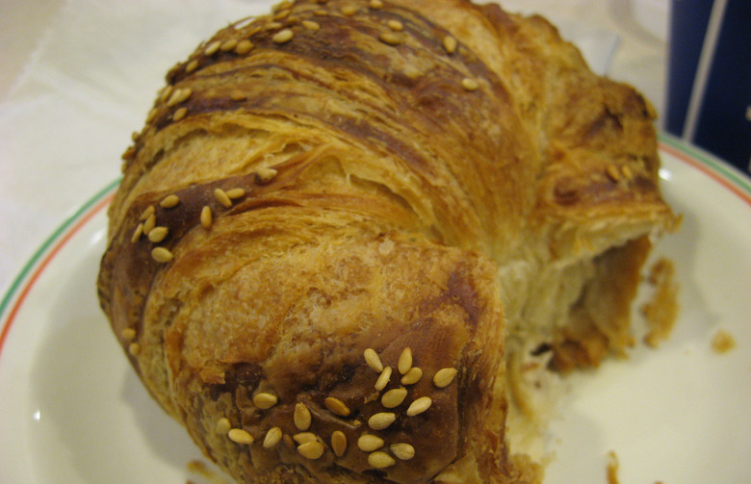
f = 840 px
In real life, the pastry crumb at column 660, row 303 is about 0.015 m long.
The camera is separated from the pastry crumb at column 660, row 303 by 0.142 m.
